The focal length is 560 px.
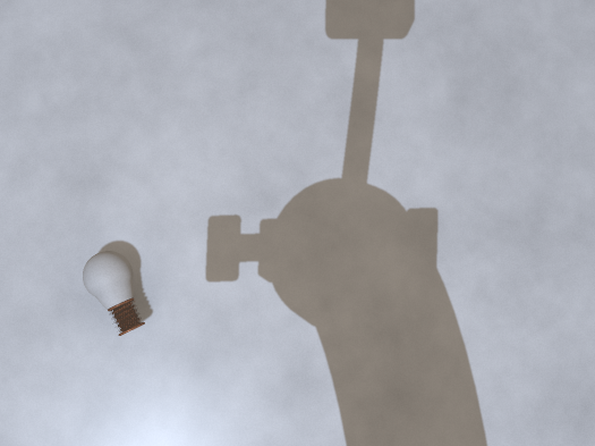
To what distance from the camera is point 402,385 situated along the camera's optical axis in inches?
13.72

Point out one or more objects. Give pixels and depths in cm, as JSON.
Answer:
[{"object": "bulb", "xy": [112, 287], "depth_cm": 31.3}]

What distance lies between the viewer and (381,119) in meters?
0.36

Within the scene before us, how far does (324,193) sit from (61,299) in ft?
0.57

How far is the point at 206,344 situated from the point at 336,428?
3.69 inches

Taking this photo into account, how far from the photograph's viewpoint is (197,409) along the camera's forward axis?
13.22 inches

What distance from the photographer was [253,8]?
0.36m

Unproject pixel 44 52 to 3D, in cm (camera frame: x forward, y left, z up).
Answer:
(34.7, 16.1, 10.9)

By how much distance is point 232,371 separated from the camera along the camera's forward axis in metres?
0.34

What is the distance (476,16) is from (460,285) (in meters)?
0.18

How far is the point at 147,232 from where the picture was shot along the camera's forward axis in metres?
0.34

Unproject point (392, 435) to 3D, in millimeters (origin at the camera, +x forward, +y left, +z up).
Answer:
(345, -58, -129)

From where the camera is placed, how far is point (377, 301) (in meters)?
0.35

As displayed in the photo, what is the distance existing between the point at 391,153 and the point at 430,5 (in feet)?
0.35

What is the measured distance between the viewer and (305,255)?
35.0 cm
